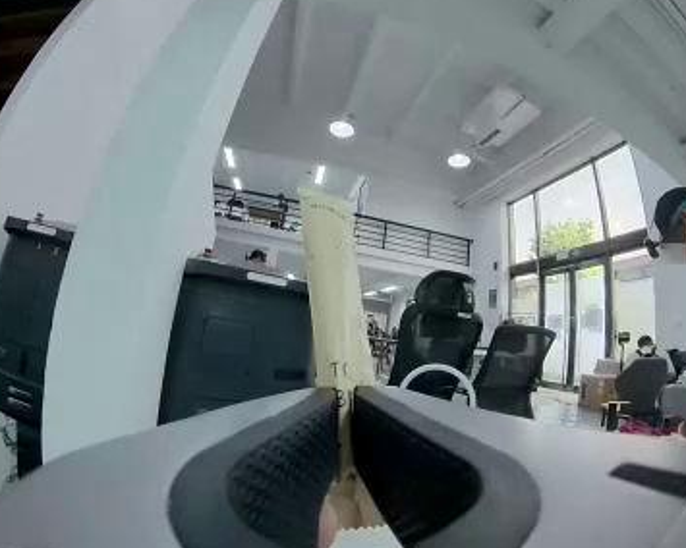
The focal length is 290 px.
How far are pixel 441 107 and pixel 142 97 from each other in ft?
19.04

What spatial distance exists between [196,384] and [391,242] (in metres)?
6.24

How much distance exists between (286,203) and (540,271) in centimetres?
564.4

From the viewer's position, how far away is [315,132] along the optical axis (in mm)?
5972

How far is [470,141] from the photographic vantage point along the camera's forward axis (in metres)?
5.64

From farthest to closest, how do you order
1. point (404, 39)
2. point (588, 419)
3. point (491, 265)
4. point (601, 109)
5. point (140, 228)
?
point (491, 265) → point (404, 39) → point (588, 419) → point (601, 109) → point (140, 228)

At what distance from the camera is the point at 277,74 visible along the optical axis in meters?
4.98

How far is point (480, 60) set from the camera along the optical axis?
3855 millimetres

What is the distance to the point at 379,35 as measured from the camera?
12.869ft

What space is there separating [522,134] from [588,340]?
13.521ft

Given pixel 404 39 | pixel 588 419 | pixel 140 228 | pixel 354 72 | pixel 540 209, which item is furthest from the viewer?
pixel 540 209

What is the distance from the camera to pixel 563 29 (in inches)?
38.46

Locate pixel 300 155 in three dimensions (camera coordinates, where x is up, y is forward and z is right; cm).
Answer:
(259.7, 600.4, -93.7)

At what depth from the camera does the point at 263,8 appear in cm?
79.3

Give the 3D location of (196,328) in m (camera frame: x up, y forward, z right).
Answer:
(-0.173, 0.829, -0.444)

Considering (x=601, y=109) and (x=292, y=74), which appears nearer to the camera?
(x=601, y=109)

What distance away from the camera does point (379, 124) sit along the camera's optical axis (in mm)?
5822

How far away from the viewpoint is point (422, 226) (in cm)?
692.9

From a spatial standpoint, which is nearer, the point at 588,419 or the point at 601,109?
the point at 601,109

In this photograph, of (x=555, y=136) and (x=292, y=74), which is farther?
(x=292, y=74)

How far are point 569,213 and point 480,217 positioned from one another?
242.5cm

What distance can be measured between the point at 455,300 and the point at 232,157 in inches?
244.07

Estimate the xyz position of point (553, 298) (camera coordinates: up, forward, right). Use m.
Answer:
(-0.546, 5.085, 4.185)
